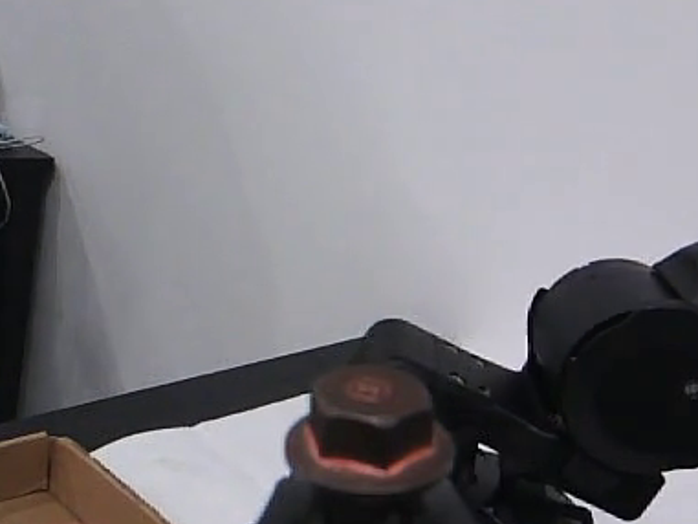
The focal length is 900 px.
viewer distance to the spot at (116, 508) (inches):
22
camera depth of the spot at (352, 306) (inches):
41
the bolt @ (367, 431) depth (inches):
4
